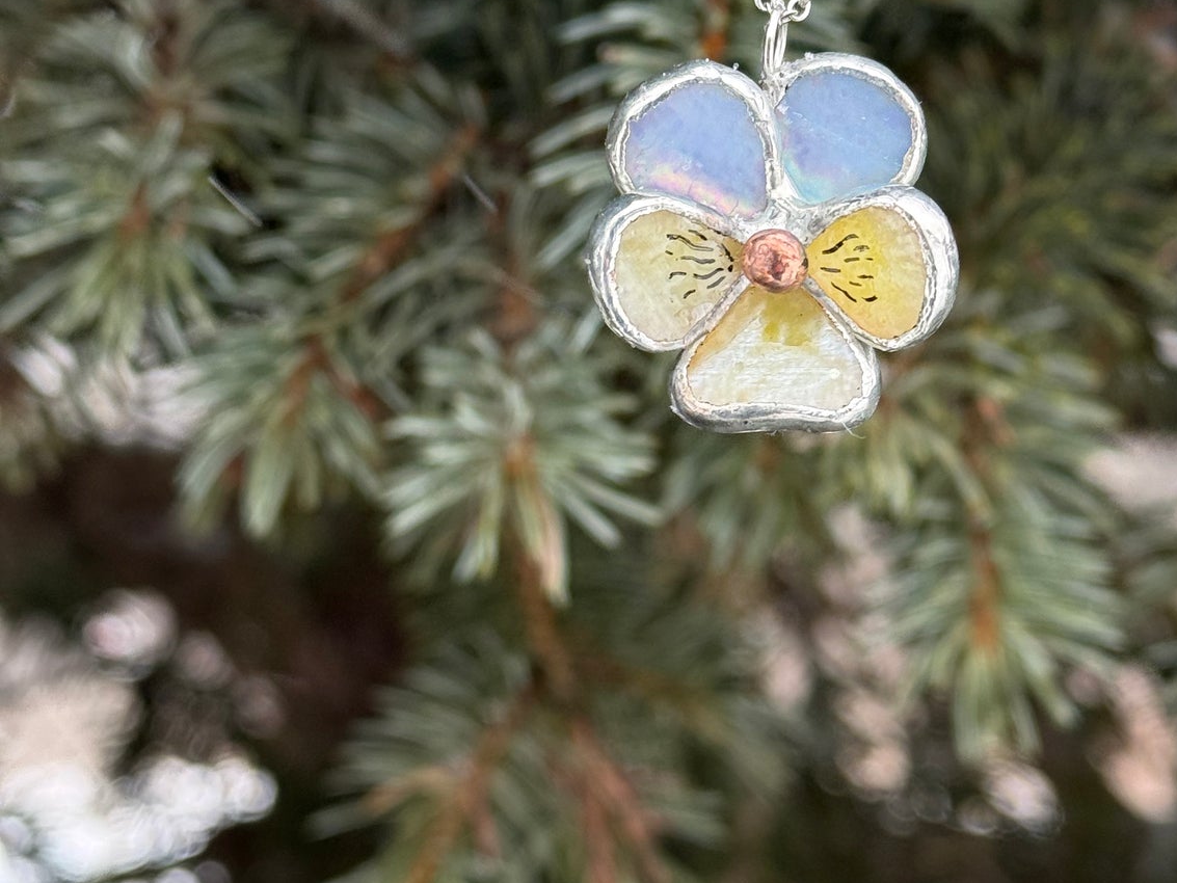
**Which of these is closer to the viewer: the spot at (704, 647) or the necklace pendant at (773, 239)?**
necklace pendant at (773, 239)

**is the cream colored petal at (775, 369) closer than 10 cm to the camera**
No.

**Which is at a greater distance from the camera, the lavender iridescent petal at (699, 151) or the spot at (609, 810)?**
spot at (609, 810)

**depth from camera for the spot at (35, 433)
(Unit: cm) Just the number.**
22.8

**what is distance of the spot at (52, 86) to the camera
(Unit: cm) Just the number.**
20.7

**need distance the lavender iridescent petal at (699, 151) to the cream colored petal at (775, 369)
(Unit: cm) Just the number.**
1.9

